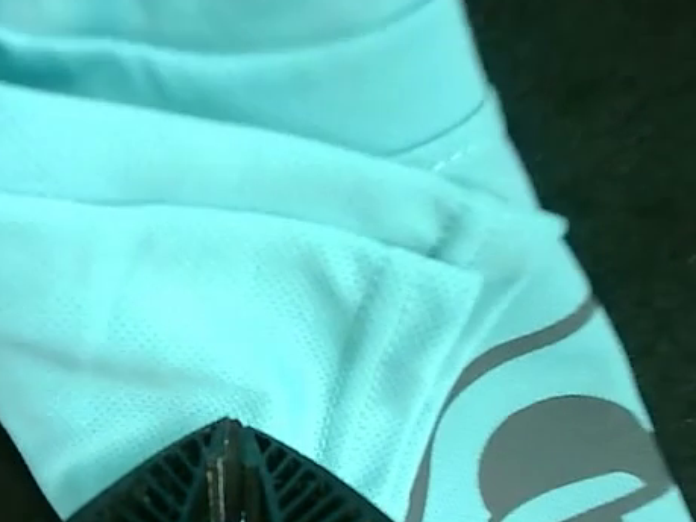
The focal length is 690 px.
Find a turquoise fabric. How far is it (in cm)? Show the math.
Location: (161, 283)
Edges: (22, 454), (556, 215)
Apparent span = sqrt((556 - 22)^2 + (454 - 215)^2) = 585 px
Physical span: about 12.1 cm
Depth = focal length * physical span / apparent span = 690 * 12.1 / 585 = 14.3 cm
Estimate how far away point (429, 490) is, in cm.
15.5
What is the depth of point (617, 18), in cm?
13.3
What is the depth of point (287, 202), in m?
0.136
